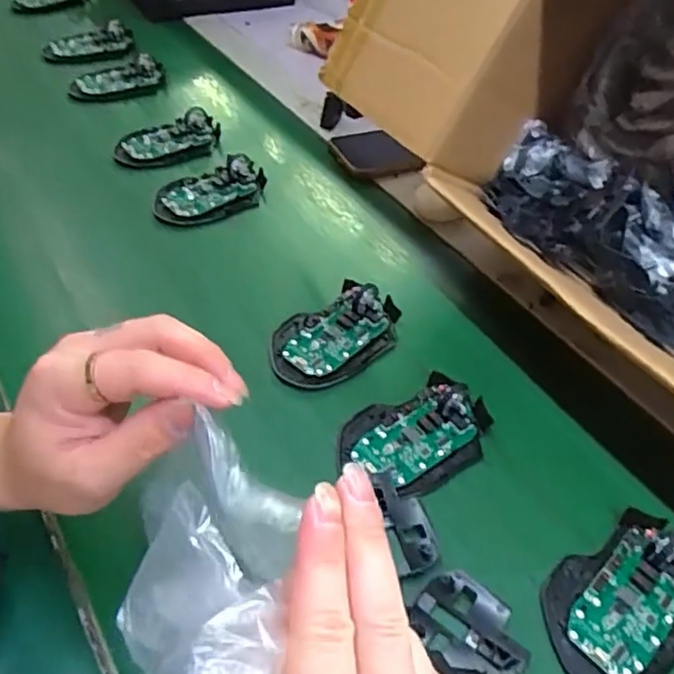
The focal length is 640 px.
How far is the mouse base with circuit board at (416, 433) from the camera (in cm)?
44.3
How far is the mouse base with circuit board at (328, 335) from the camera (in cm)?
50.0
